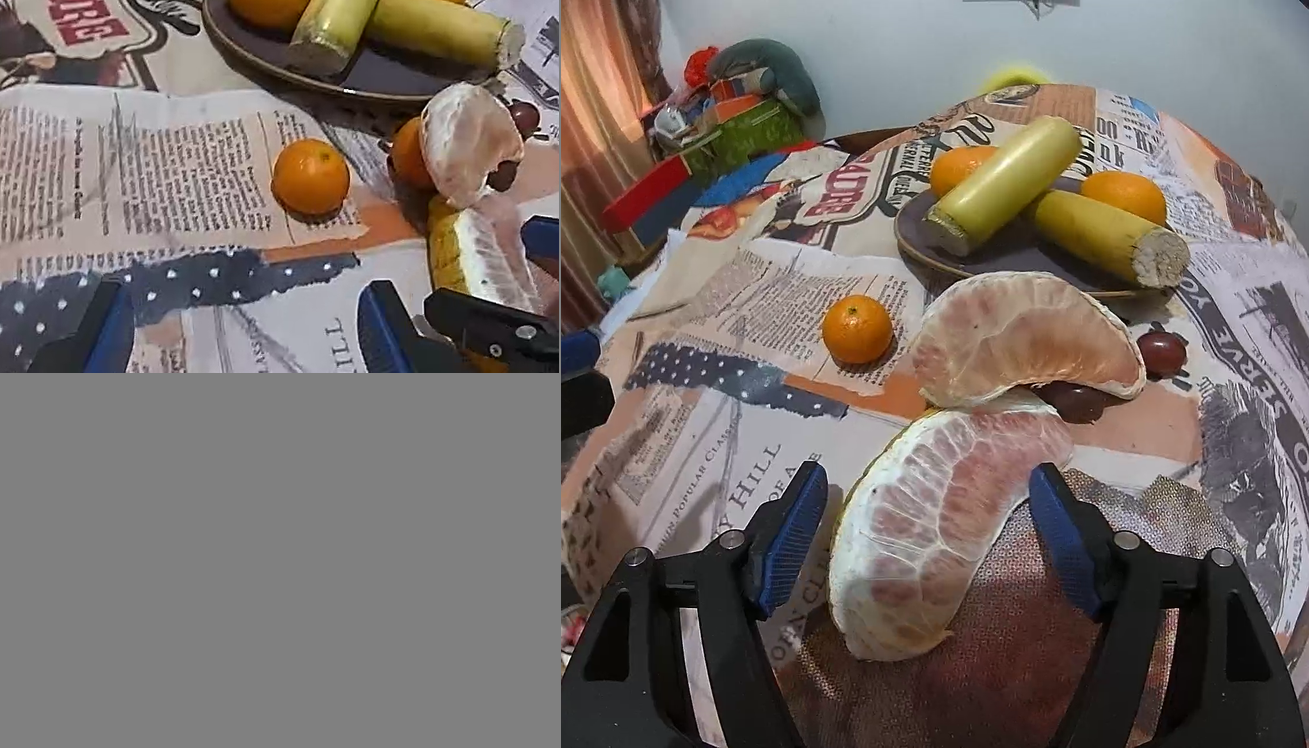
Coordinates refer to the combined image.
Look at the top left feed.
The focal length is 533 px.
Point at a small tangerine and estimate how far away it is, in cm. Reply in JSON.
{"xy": [310, 177], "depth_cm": 22.3}
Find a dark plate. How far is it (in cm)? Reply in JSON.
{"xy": [386, 78], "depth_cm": 30.3}
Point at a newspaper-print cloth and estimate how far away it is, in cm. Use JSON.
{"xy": [75, 208], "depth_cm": 21.0}
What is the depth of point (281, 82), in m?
0.289
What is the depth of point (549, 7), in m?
0.413
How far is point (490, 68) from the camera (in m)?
0.283
